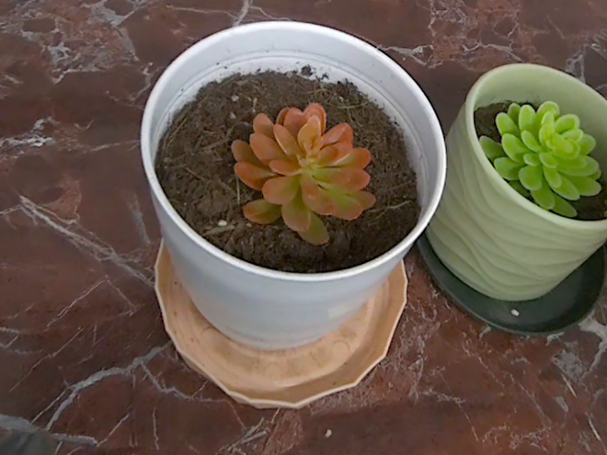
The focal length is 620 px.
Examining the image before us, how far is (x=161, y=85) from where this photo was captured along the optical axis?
0.263m

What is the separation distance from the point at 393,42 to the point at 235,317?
277mm

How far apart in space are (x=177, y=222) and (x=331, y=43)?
0.121 meters

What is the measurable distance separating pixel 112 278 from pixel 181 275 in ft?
0.288

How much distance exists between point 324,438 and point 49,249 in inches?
6.78

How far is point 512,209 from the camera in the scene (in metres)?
0.303

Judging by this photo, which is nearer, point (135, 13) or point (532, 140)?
point (532, 140)

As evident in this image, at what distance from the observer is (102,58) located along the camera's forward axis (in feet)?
1.360

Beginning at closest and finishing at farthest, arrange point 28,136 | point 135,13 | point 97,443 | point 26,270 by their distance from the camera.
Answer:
point 97,443 → point 26,270 → point 28,136 → point 135,13

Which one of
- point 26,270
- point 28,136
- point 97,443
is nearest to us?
point 97,443

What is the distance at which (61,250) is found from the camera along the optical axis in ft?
1.151

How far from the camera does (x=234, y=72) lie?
29.9cm

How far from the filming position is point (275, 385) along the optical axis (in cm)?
33.5

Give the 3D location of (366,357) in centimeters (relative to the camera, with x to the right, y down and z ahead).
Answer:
(3.5, 6.1, 34.2)

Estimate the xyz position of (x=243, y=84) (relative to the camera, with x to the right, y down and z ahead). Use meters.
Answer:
(-0.029, -0.067, 0.299)

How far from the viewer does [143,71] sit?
41.5 centimetres

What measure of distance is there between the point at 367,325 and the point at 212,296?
11.8cm

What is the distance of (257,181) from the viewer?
0.872ft

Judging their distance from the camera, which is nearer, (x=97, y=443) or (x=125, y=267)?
(x=97, y=443)

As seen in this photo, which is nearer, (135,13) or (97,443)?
(97,443)

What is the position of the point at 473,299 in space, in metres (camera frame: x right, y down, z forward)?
(0.100, 0.037, 0.367)

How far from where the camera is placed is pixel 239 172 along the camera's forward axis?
10.47 inches

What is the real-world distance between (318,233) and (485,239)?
0.111 metres
